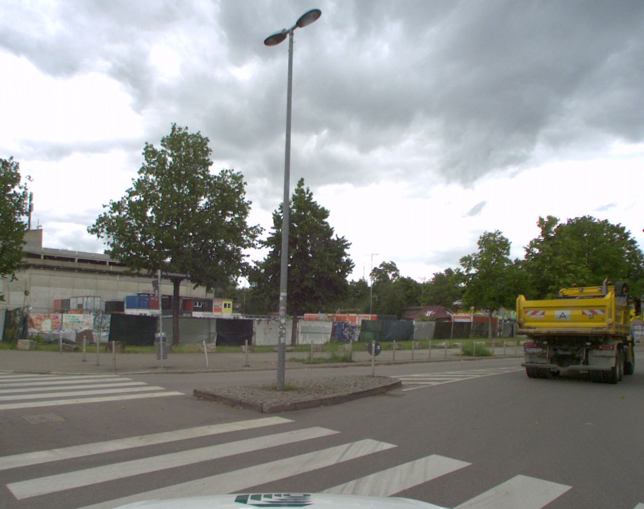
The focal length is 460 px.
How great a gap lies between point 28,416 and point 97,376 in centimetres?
582

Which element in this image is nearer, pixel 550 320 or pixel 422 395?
pixel 422 395

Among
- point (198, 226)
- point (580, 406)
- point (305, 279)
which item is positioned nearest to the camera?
point (580, 406)

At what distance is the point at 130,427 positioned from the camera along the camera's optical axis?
635cm

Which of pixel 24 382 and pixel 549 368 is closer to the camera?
pixel 24 382

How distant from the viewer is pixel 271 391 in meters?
9.42

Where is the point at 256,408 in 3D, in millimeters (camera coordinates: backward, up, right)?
(-8035, -2756, -1224)

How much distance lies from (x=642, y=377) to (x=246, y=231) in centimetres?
1725

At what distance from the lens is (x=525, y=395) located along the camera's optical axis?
11542mm

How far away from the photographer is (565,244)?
51.0m

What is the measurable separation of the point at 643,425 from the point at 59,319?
50016mm

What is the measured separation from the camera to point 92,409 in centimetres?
762

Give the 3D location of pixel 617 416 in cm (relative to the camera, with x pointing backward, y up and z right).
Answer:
(-895, -298, 534)

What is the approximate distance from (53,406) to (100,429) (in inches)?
95.8

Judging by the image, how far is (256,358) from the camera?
767 inches

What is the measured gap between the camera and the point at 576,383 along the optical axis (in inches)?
574

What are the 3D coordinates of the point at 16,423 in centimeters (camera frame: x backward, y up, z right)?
(-635, -253, -473)

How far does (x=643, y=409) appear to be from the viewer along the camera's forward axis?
993 centimetres

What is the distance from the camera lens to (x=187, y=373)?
45.4 ft

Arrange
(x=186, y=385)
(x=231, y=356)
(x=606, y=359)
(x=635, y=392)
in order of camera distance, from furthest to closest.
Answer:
(x=231, y=356), (x=606, y=359), (x=635, y=392), (x=186, y=385)

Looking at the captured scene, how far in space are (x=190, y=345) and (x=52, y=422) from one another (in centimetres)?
1628

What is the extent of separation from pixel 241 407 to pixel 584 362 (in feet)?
38.4

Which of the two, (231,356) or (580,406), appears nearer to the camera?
(580,406)
